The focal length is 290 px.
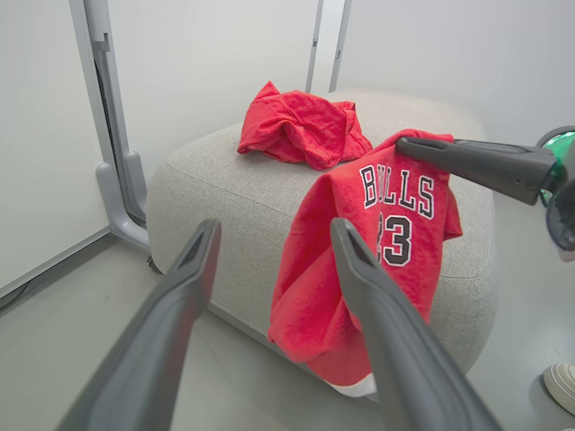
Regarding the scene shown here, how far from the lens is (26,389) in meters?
0.475

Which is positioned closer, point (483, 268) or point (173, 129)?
point (483, 268)

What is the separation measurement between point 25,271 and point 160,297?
0.712 metres

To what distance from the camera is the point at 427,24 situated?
1113 mm

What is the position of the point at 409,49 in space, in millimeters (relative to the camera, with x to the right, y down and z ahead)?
(511, -693, 1187)

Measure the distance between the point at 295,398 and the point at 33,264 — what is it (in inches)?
23.09

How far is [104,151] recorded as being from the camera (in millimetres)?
647

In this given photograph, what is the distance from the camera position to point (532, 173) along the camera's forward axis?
0.466 feet

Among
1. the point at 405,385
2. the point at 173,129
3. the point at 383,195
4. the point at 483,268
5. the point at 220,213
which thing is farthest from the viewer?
the point at 173,129

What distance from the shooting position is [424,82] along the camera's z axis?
3.976ft

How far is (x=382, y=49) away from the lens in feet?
4.090

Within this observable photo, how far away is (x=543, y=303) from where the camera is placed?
0.765 metres

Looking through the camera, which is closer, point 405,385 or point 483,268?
point 405,385

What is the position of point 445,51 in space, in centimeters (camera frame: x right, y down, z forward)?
(62.7, -65.1, 112.2)

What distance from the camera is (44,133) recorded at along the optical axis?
20.53 inches

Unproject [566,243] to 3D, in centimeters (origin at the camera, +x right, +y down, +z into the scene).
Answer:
(12.9, 1.3, 13.2)

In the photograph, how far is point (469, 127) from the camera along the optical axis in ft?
2.661

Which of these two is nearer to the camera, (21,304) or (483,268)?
(483,268)

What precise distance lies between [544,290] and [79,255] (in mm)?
1268

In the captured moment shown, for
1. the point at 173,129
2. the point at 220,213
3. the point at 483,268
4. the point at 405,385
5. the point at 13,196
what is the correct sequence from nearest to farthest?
the point at 405,385
the point at 483,268
the point at 220,213
the point at 13,196
the point at 173,129

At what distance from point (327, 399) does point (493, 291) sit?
340 mm

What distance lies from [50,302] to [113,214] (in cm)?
23.3

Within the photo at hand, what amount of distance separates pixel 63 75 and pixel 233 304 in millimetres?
524
